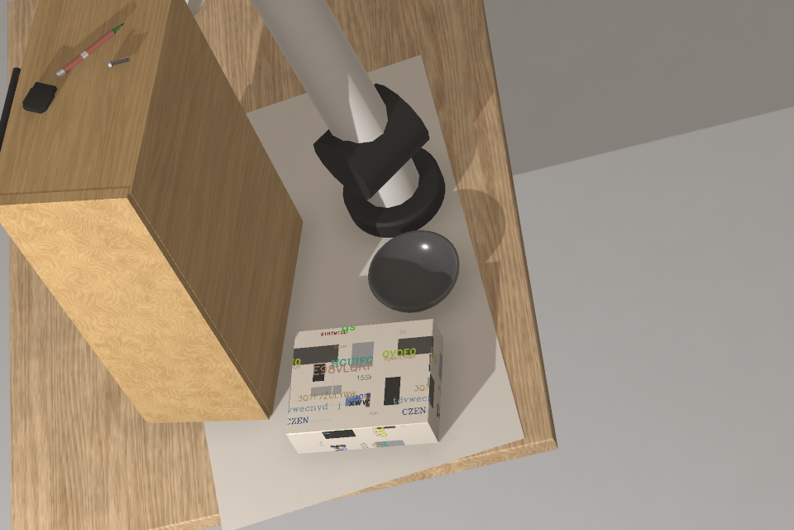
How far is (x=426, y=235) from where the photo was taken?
308.2cm

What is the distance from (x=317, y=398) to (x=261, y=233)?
23.8 cm

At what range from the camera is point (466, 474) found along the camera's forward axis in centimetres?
368.7

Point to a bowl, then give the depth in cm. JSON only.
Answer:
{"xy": [413, 271], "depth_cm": 309.0}

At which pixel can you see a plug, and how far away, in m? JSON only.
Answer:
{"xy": [39, 98], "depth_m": 2.704}

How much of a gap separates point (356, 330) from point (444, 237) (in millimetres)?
183

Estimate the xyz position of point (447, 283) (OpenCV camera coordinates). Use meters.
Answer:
(0.069, 0.025, 3.059)

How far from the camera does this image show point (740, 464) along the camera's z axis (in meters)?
3.57

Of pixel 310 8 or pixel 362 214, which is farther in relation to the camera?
pixel 362 214

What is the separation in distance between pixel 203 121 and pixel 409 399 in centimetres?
44.5

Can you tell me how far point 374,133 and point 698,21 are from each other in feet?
4.03

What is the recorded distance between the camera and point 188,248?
9.069ft

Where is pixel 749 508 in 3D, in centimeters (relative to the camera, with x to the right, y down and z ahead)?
(54.8, 37.8, 352.1)

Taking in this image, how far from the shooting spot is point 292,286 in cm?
313.4

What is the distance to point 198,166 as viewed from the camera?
280.9cm

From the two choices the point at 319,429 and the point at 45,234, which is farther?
the point at 319,429

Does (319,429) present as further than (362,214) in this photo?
No

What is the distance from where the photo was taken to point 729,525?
3515 mm

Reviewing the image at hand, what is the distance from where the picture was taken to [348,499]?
371.9 centimetres
